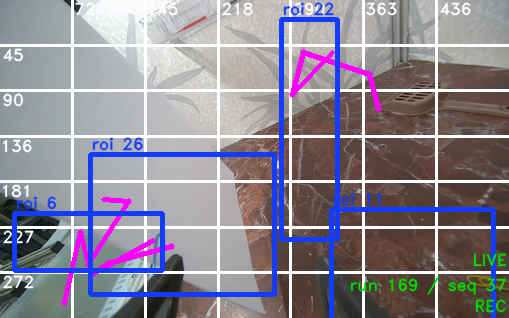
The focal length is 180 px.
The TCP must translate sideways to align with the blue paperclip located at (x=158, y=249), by 5.3 cm to the left.
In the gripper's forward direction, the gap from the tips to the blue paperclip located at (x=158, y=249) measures 0.9 cm.
